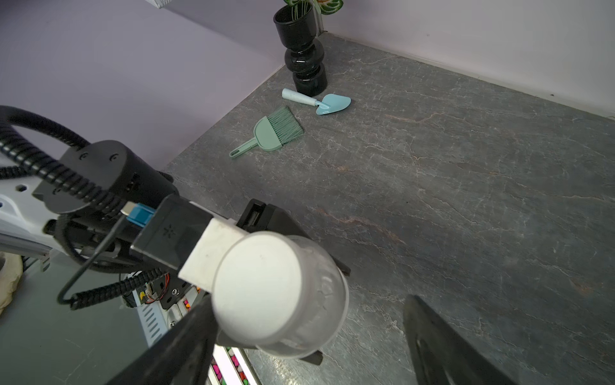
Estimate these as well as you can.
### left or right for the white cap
Left.

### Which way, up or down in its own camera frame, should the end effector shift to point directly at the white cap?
Up.

